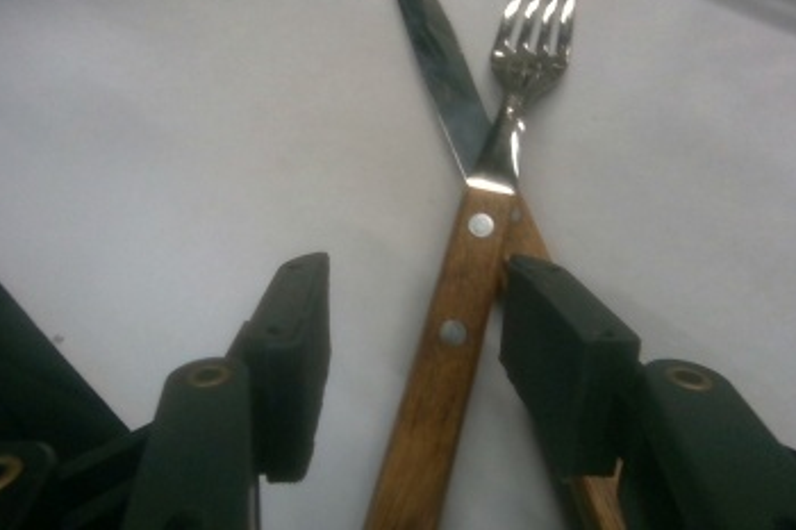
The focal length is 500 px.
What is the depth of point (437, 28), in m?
0.167
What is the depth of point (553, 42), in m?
0.162
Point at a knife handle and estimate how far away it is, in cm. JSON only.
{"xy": [421, 451], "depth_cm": 10.9}
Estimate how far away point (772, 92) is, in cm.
14.8
